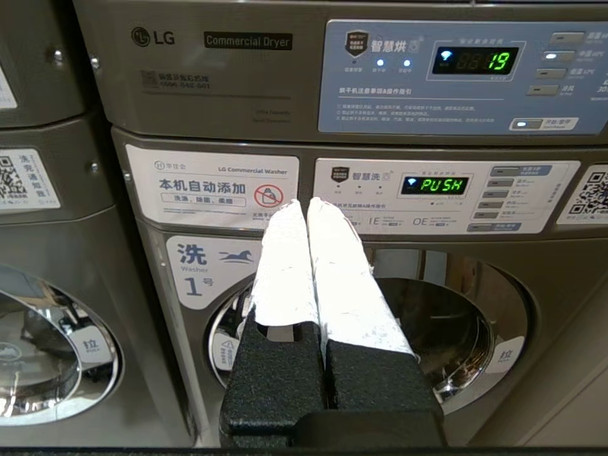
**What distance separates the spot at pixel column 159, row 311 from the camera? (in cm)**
About 71.5 cm from the camera.

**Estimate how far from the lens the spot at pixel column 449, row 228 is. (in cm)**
Depth: 50.7 cm.

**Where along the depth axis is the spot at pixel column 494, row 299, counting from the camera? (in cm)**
63.9 cm.

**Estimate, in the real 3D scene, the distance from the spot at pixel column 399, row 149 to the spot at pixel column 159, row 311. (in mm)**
My estimate is 508 mm.

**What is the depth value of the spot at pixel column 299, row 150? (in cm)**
It's 42.6 cm away.

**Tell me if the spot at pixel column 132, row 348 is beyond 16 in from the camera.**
Yep

